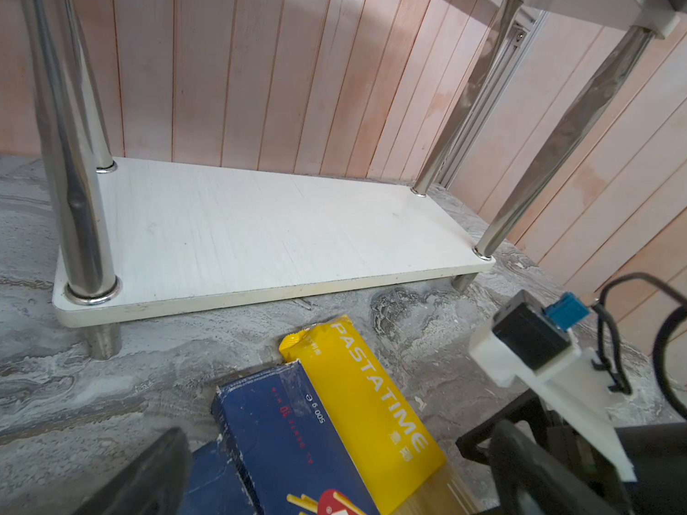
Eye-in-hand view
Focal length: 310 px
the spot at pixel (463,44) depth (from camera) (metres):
0.69
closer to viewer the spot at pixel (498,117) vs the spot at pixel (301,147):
spot at pixel (301,147)
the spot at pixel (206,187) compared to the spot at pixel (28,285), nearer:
spot at pixel (28,285)
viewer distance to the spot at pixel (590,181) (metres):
0.67
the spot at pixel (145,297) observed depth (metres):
0.21
